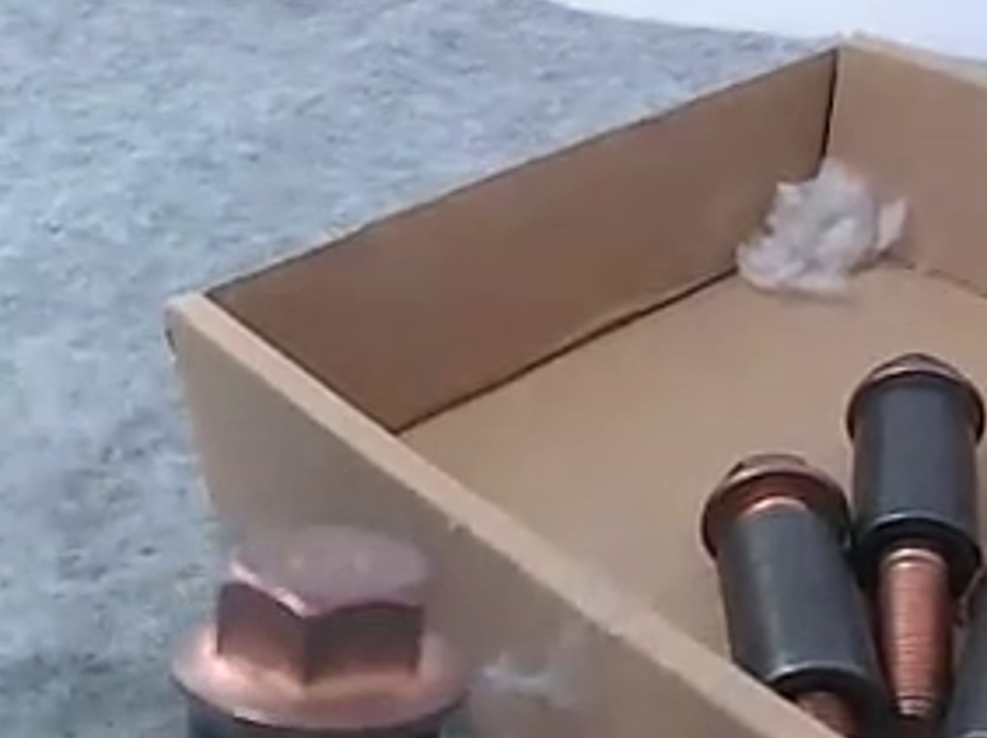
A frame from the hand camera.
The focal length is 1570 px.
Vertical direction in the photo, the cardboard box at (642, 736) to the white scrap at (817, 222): up.
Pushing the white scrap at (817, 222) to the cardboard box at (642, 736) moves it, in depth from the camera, closer
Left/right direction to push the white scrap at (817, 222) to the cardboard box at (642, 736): left.
